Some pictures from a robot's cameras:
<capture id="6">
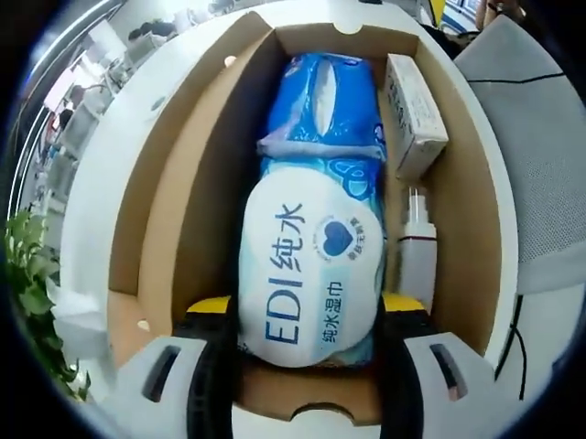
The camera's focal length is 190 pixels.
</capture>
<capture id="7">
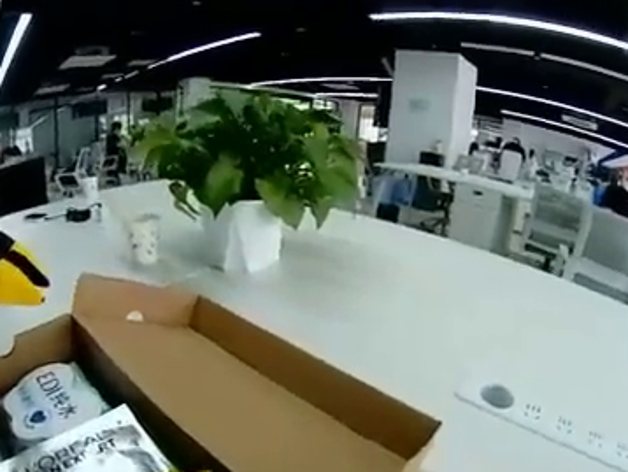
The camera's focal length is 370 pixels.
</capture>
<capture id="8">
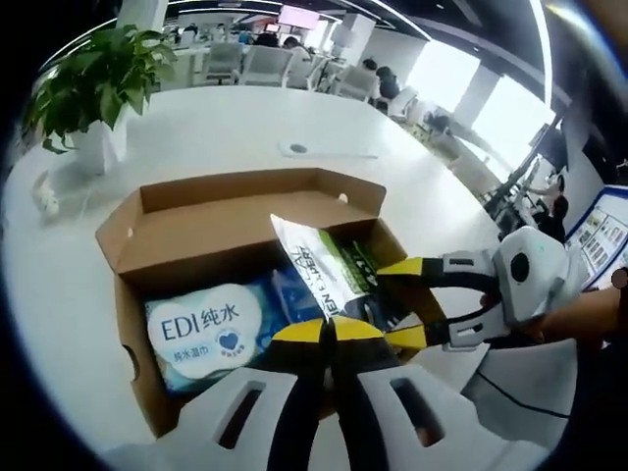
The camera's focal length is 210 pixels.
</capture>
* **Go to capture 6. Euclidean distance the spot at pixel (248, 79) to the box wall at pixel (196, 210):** 10.2 cm
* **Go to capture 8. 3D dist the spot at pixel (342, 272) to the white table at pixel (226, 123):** 51.2 cm
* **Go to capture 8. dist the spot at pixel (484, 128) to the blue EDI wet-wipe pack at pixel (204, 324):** 516.7 cm
